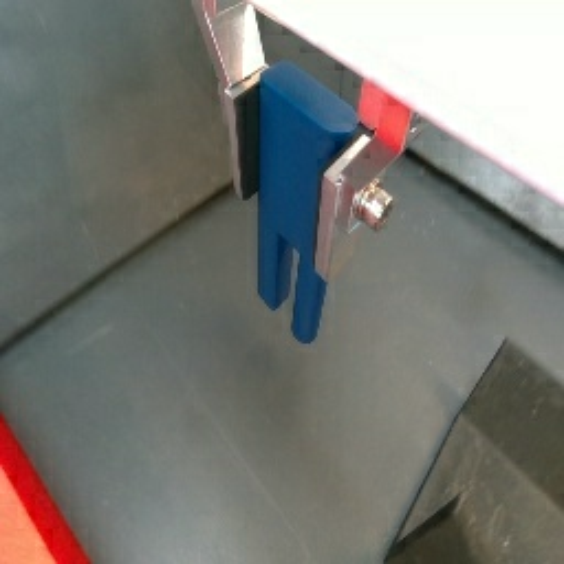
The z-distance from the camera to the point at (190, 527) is 16.7 cm.
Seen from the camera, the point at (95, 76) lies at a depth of 22.5 cm.
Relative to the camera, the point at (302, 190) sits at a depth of 12.9 cm.
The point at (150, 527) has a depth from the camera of 16.6 cm.
